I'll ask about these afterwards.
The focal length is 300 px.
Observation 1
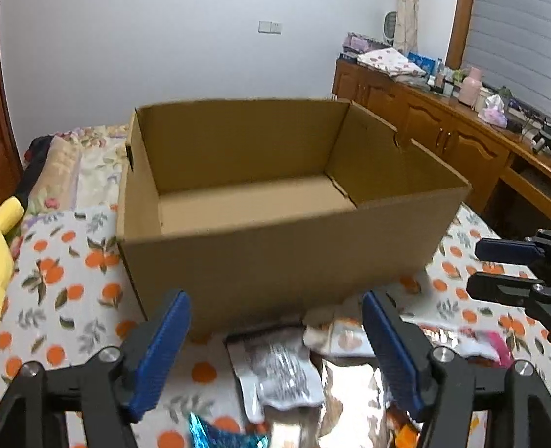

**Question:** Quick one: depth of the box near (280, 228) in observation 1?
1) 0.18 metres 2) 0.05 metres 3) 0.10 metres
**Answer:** 1

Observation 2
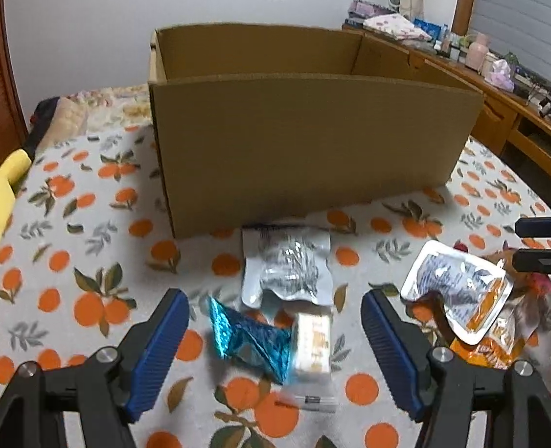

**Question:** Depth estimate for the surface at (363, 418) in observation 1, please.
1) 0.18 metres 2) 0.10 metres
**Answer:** 1

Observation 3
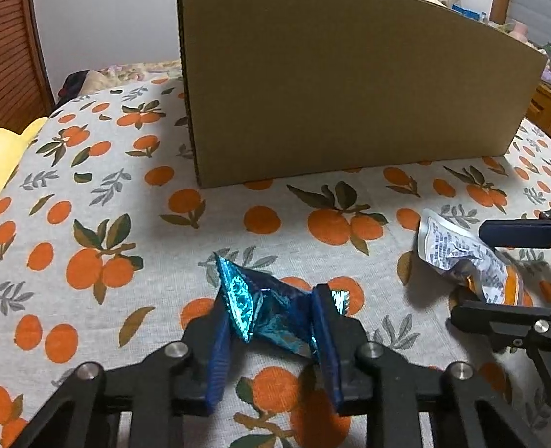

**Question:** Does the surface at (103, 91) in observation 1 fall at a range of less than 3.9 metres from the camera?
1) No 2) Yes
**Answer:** 2

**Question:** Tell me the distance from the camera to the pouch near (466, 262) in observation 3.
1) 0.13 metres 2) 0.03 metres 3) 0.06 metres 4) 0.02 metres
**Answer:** 1

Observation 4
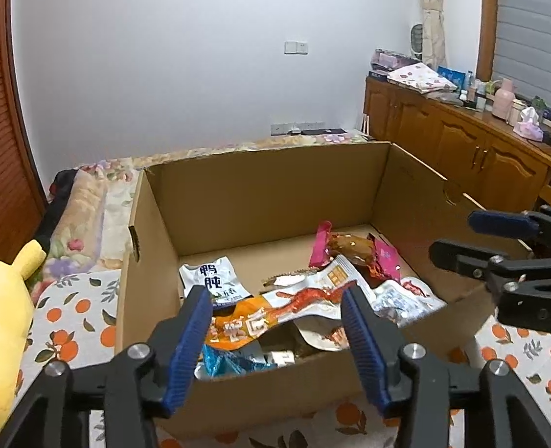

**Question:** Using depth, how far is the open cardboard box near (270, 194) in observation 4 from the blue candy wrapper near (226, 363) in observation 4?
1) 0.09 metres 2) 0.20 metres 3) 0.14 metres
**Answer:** 2

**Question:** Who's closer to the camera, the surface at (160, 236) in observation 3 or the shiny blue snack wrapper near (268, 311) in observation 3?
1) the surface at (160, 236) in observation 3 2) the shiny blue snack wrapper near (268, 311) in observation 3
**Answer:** 2

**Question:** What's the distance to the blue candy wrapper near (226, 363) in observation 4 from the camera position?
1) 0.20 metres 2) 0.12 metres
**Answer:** 1

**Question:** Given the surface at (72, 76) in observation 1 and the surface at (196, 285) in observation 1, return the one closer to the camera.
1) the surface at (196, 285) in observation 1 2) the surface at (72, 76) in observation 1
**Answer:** 1

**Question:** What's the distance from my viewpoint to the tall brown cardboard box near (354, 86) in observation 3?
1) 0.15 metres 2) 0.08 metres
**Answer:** 1

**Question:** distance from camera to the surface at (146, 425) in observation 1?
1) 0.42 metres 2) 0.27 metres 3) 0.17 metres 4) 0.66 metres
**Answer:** 3

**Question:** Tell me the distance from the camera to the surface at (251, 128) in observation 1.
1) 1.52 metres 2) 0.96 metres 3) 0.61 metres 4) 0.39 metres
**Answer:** 4

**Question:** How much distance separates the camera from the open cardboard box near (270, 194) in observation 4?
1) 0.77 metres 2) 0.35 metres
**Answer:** 2

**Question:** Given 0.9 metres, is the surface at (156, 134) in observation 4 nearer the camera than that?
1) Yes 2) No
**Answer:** 2

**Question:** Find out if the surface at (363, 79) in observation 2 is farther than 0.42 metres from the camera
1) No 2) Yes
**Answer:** 1

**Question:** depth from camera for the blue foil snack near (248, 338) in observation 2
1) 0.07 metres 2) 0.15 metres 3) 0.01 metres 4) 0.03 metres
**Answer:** 2

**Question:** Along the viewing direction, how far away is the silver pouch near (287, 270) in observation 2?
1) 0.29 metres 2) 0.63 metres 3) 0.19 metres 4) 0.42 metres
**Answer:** 3

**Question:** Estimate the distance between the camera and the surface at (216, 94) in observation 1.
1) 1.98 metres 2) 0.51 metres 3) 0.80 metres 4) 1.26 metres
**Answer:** 1

